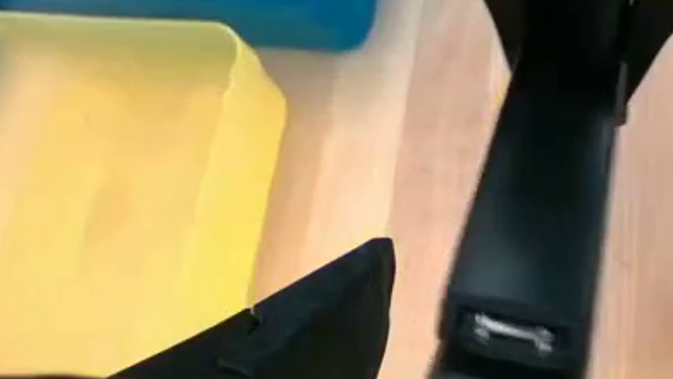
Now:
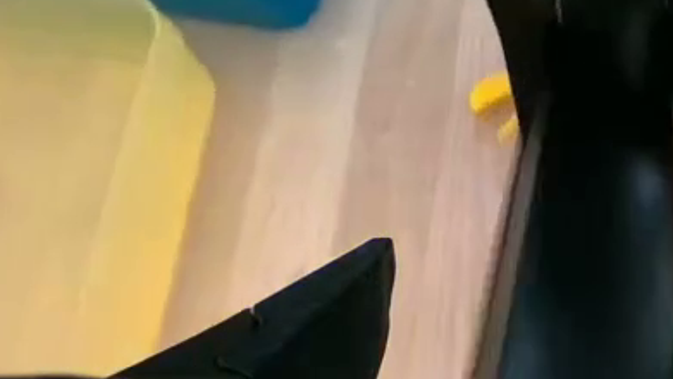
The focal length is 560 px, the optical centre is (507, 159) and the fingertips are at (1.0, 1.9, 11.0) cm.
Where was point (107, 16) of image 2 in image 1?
[197, 47]
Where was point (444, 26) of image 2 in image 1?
[479, 37]
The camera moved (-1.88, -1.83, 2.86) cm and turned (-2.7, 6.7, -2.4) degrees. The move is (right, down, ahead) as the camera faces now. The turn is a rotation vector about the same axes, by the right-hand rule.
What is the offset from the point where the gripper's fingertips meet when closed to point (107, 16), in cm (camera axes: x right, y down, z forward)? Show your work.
Same point in image 1: (197, 47)
Lens distortion: small
Corrected for the turn = (197, 47) rotated by (2.7, -6.7, 2.4) degrees = (107, -6)
Disparity in y = -6 - 16 = -22 px
Pixels from centre = -6 - 159 = -165 px
Depth = (focal length × move down - pixels from centre × move ahead) / disparity = (560 × (-1.83) - (-165) × 2.86) / (-22) = (-1024.8 - (-471.9)) / (-22) = -552.9 / (-22) = 25.1 cm
Right of the camera ≈ -18.1 cm
Down from the camera ≈ -6.5 cm
Offset = (right, down, depth) - fingertips = (-18.1, -6.5, 25.1) - (1.0, 1.9, 11.0) = (-19.1, -8.4, 14.1) cm
Is that point where the fingertips would close? no
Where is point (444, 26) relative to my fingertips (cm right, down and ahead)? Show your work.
Same point in image 1: (479, 37)
Lens distortion: small
Corrected for the turn = (479, 37) rotated by (2.7, -6.7, 2.4) degrees = (418, 5)
Disparity in x = 418 - 444 = -26 px
Pixels from centre = 418 - 507 = -89 px
Depth = (focal length × move right - pixels from centre × move ahead) / disparity = (560 × (-1.88) - (-89) × 2.86) / (-26) = (-1052.8 - (-254.54)) / (-26) = -798.26 / (-26) = 30.7 cm
Right of the camera = (x - centre x) × depth / focal length = (444 - 507) × 30.7 / 560 = -3.5 cm
Down from the camera = (y - centre y) × depth / focal length = (26 - 159) × 30.7 / 560 = -7.3 cm
Offset = (right, down, depth) - fingertips = (-3.5, -7.3, 30.7) - (1.0, 1.9, 11.0) = (-4.5, -9.2, 19.7) cm
Is that point where the fingertips would close? no
